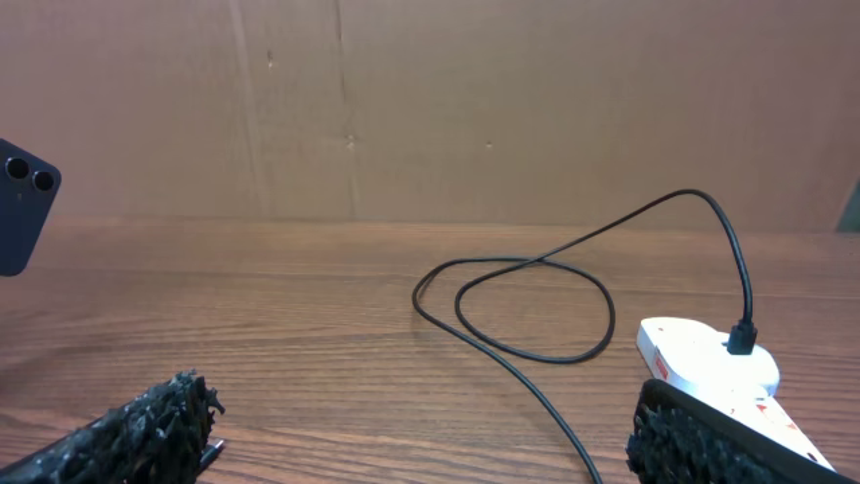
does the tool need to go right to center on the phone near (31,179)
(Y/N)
N.
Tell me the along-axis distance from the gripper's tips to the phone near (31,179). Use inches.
Approx. 7.1 in.
